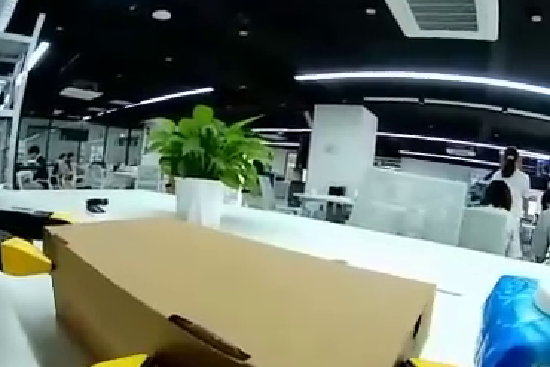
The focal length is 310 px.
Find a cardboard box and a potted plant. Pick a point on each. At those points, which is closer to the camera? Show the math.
Cardboard box: at (280, 345), depth ≈ 10.4 cm
Potted plant: at (210, 155), depth ≈ 81.9 cm
Compare the depths: 10.4 < 81.9
Closer to the camera: cardboard box
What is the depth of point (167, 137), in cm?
86.6
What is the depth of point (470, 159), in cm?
481.1
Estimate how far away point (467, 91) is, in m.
3.751
